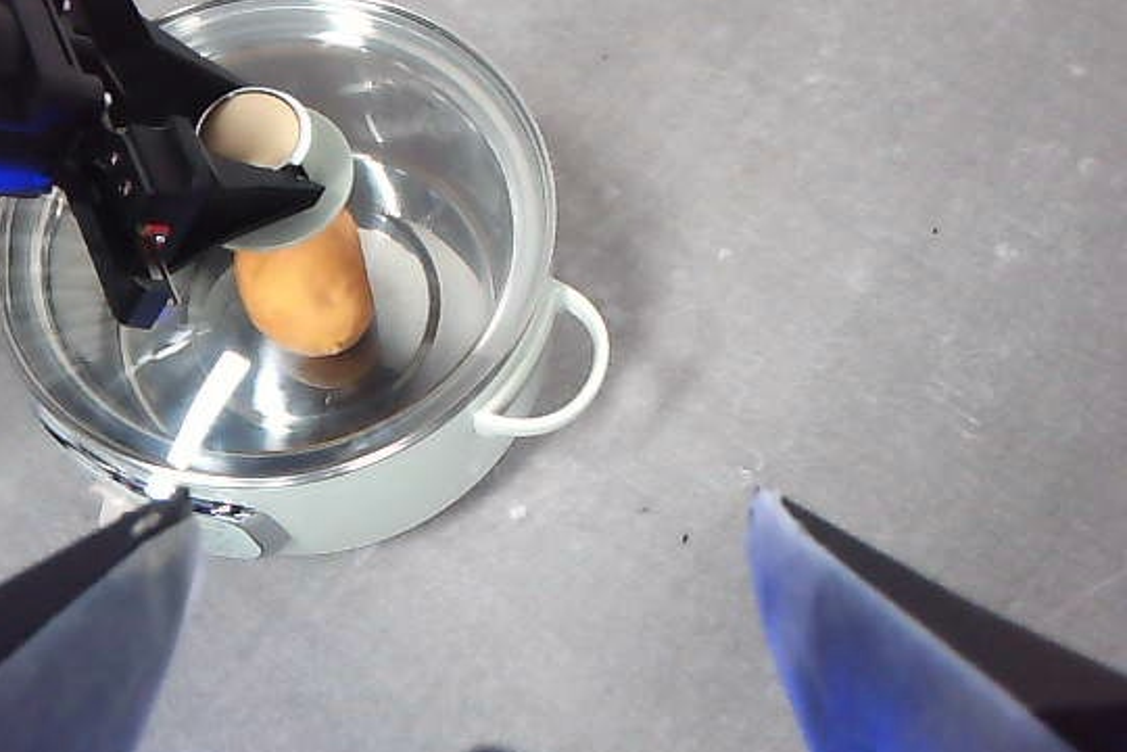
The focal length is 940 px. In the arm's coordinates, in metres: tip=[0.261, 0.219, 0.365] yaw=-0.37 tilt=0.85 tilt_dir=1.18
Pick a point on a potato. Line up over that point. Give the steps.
Potato: at (309, 297)
Going straight down, the gripper lands at: (450, 724)
Offset right in the image: about -0.069 m
Offset up in the image: about 0.170 m
Image right, in the arm's axes = (cos(yaw), sin(yaw)) = (cos(-0.37), sin(-0.37)) = (0.932, -0.362)
Image up, in the arm's axes = (-sin(yaw), cos(yaw)) = (0.362, 0.932)
Move = offset right * image right + offset up * image up = -0.069 * (0.932, -0.362) + 0.170 * (0.362, 0.932) = (-0.003, 0.183) m
Goal = tip + move = (0.261, 0.219) + (-0.003, 0.183) = (0.258, 0.402) m
Distance to move = sqrt((-0.003)^2 + 0.183^2) = 0.183 m
Lined up before moving (within 0.02 m)? 0.183 >= 0.02, so no
